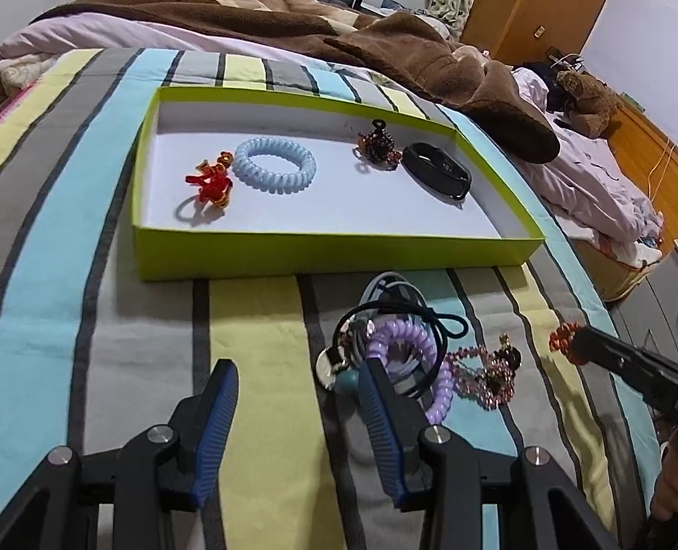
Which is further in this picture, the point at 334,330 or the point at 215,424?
the point at 334,330

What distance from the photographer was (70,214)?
0.480 feet

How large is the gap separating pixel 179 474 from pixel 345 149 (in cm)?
25.9

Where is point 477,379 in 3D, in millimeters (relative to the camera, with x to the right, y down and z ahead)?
(77, 56, 175)

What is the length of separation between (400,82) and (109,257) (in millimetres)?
617

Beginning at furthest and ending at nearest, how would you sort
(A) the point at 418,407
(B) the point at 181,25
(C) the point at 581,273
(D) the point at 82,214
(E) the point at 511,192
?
1. (B) the point at 181,25
2. (C) the point at 581,273
3. (E) the point at 511,192
4. (D) the point at 82,214
5. (A) the point at 418,407

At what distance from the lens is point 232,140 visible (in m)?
0.230

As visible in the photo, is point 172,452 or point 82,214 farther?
point 82,214

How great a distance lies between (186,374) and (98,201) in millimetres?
116

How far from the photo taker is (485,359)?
7.19 inches

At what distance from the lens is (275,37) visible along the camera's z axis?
0.623 meters

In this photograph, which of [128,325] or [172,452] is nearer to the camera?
[172,452]

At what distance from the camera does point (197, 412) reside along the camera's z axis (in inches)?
3.23

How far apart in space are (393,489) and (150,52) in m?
0.453

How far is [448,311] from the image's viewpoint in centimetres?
20.0

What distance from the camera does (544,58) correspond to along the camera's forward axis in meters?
1.554

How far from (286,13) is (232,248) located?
2.525ft

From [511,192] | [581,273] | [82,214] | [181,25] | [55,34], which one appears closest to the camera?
[82,214]

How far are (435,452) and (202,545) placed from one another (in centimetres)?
8.7

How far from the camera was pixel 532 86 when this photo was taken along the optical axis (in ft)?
3.104

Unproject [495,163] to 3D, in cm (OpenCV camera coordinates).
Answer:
(19.9, -13.7, 39.0)

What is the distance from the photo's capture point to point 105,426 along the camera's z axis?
0.324 feet

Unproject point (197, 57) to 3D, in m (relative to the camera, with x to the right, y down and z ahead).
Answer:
(-0.152, -0.248, 0.315)
